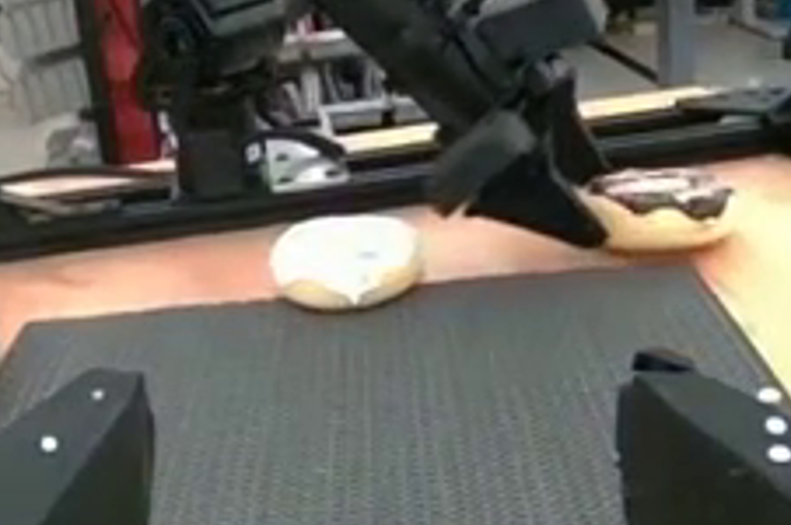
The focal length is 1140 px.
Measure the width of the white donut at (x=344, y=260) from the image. It's about 3.2in across.
